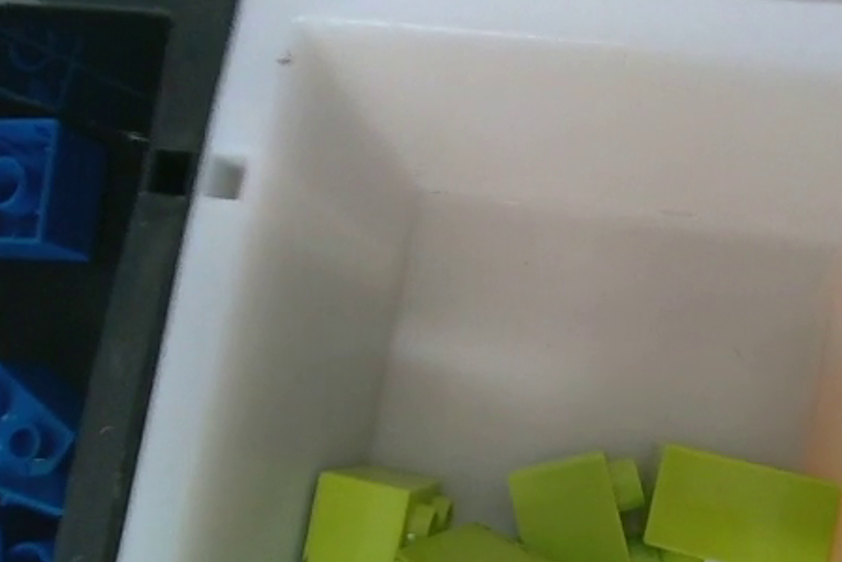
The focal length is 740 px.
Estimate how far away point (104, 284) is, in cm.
19.6
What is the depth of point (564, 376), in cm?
17.2
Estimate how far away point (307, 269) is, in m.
0.125
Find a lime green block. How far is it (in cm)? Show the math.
Location: (758, 519)
Opposite edges: (652, 502), (829, 545)
Apparent size = √((829 - 652)² + (545 - 502)²) = 182 px
Real size ≈ 3.1 cm
Distance = focal length · real size / apparent size = 740 · 3.1 / 182 = 12.6 cm
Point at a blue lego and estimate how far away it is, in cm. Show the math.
Location: (17, 181)
Opposite edges: (9, 255), (29, 120)
Apparent size = √((29 - 9)² + (255 - 120)²) = 136 px
Real size ≈ 3.4 cm
Distance = focal length · real size / apparent size = 740 · 3.4 / 136 = 18.5 cm
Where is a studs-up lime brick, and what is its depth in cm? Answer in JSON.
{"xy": [369, 510], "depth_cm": 14.5}
